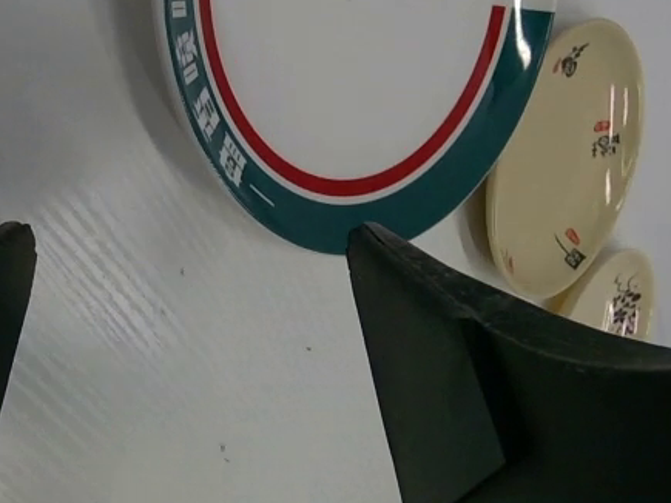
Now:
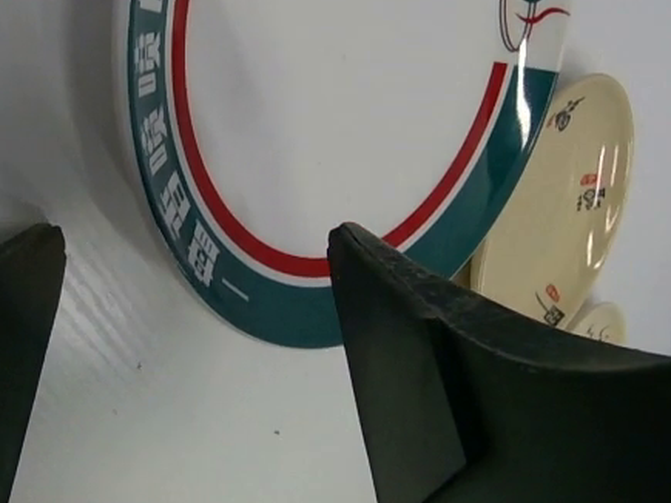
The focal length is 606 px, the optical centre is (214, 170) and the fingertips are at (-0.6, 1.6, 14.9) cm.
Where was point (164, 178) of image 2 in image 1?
[196, 91]
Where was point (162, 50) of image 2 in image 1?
out of view
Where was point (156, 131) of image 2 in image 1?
[188, 50]
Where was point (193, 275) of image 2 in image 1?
[225, 175]
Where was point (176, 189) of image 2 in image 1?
[207, 102]
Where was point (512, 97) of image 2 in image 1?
[512, 38]
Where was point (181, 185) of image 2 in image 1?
[211, 100]
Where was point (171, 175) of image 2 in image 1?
[202, 89]
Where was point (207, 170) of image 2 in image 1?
[232, 89]
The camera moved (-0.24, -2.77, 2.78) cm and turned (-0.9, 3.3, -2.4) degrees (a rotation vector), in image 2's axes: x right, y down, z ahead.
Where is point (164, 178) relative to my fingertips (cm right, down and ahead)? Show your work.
Same point in image 1: (196, 91)
Lens distortion: small
Without the rotation = (196, 91) rotated by (0.9, -3.3, 2.4) degrees = (164, 80)
Disparity in y = 80 - 178 = -98 px
Pixels from centre = 80 - 170 = -90 px
Depth = (focal length · move down - pixels from centre · move ahead) / disparity = (606 · (-2.77) - (-90) · 2.78) / (-98) = (-1678.62 - (-250.2)) / (-98) = -1428.42 / (-98) = 14.6 cm
Right of the camera = (x - centre x) · depth / focal length = (164 - 214) · 14.6 / 606 = -1.2 cm
Down from the camera = (y - centre y) · depth / focal length = (178 - 170) · 14.6 / 606 = 0.2 cm
From the fingertips = (right, down, depth) - fingertips = (-1.2, 0.2, 14.6) - (-0.6, 1.6, 14.9) = (-0.6, -1.4, -0.3) cm
Would the fingertips close on that exact spot? maybe
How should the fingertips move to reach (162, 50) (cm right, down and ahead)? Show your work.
Same point in image 1: out of view, so can't triangulate
Depth by eye ≈ 13.8 cm
Right of the camera = (x - centre x) · depth / focal length = (162 - 214) · 13.8 / 606 = -1.2 cm
Down from the camera = (y - centre y) · depth / focal length = (50 - 170) · 13.8 / 606 = -2.7 cm
From the fingertips = (right, down, depth) - fingertips = (-1.2, -2.7, 13.8) - (-0.6, 1.6, 14.9) = (-0.6, -4.3, -1.1) cm
Would the fingertips close on that exact spot? no
